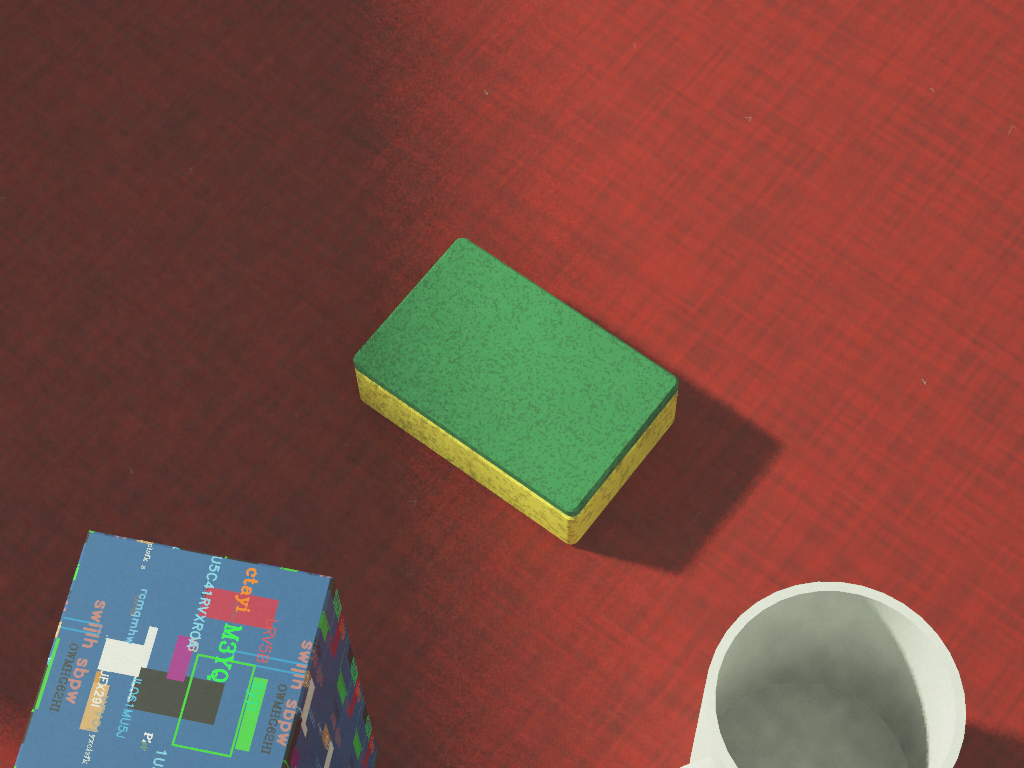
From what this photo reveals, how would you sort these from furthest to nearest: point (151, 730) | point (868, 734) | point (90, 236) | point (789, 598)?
point (90, 236), point (868, 734), point (789, 598), point (151, 730)

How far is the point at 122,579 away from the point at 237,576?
3.1 cm

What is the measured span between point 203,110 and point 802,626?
1.060 feet

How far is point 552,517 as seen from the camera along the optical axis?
756 millimetres

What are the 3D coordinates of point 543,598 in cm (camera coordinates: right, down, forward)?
(1.1, 7.5, 76.1)

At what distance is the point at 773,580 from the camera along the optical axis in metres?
0.763

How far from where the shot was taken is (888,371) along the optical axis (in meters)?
0.798

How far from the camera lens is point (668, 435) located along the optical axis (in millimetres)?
788

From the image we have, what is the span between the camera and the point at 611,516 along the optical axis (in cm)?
77.4

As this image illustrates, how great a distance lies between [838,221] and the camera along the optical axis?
0.826 metres

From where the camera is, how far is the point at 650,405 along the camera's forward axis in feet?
2.485

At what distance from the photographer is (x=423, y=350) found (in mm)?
768

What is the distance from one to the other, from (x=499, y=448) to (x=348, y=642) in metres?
0.137

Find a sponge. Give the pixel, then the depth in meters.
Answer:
(516, 389), 0.761 meters

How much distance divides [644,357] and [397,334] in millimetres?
87

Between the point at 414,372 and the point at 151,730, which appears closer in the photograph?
the point at 151,730

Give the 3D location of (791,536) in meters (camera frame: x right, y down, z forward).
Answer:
(0.098, 0.054, 0.770)

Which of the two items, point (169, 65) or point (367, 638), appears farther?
point (169, 65)
